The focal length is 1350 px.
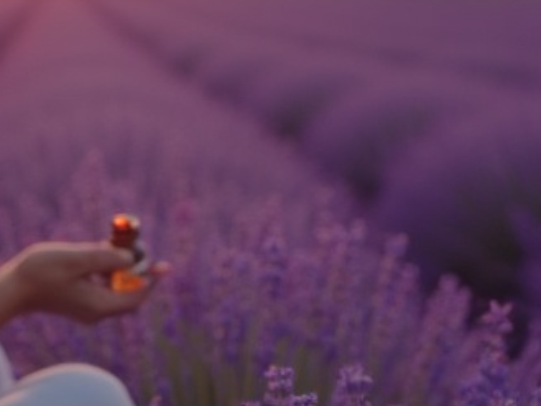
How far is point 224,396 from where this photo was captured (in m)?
2.02

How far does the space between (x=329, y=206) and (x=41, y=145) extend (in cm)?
97

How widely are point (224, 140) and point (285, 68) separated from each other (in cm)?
559

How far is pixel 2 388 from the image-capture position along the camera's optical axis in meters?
2.16

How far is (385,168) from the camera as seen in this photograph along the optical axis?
6.89 m

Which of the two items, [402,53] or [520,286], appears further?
[402,53]

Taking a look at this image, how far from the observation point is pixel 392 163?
21.5ft

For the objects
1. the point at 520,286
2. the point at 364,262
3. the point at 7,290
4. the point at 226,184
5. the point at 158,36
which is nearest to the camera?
the point at 7,290

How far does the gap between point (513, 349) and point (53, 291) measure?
2.79m

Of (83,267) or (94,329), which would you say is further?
(94,329)

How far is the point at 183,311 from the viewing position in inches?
88.0

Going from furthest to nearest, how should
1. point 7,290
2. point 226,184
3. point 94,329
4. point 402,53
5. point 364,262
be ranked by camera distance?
point 402,53 > point 226,184 > point 364,262 > point 94,329 > point 7,290

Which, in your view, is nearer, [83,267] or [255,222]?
[83,267]

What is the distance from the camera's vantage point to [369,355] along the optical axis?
2164 mm

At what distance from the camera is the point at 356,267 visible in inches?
88.8

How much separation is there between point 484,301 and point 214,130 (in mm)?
1265

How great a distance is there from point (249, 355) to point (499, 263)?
3.20m

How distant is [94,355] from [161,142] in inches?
93.2

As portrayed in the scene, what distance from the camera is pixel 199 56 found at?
44.9ft

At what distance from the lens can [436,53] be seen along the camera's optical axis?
45.3 ft

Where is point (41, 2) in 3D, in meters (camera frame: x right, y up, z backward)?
(-5.50, 4.83, -31.98)

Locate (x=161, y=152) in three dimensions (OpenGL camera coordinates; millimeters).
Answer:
(-356, 167, -4423)

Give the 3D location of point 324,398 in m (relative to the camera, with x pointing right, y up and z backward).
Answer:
(0.08, -0.30, -2.13)
